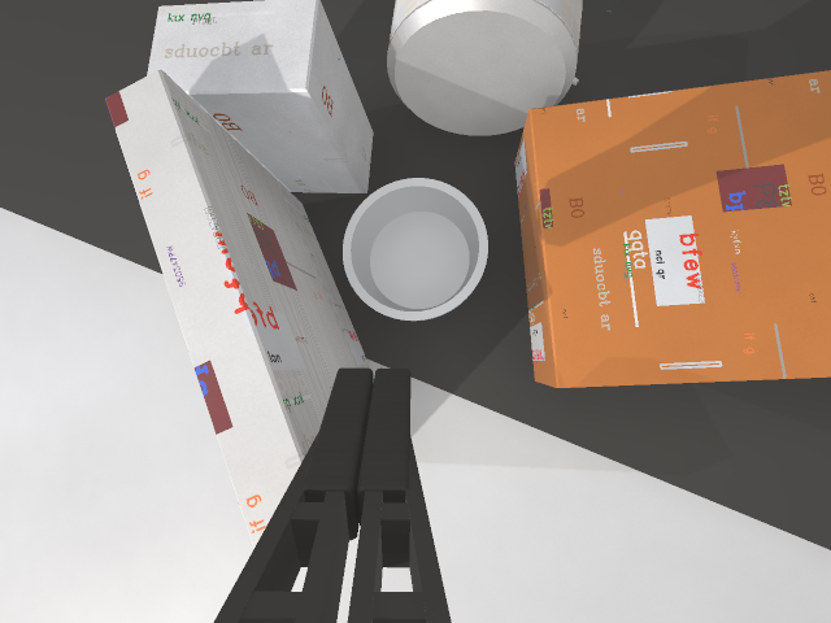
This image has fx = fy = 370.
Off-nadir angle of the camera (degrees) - 10°
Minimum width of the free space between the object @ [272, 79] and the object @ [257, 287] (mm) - 7 mm
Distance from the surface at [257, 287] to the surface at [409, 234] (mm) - 108 mm
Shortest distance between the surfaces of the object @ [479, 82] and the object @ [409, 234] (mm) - 38 mm
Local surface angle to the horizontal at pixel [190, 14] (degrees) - 0°
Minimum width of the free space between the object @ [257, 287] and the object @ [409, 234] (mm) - 13 mm
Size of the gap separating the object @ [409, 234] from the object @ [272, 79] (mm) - 16 mm
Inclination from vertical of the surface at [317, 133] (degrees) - 0°
